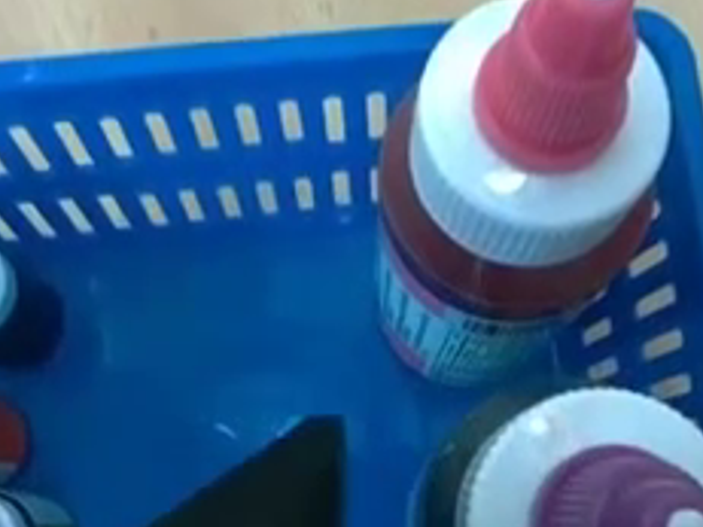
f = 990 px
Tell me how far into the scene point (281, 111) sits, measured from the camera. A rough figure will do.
16 centimeters
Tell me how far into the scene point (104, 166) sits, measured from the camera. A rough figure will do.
17 centimeters
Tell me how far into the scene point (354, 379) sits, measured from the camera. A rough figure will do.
19 centimeters
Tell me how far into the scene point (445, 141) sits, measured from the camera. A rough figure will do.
10 centimeters
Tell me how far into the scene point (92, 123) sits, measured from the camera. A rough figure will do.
16 centimeters
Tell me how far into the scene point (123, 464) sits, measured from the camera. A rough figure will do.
19 centimeters
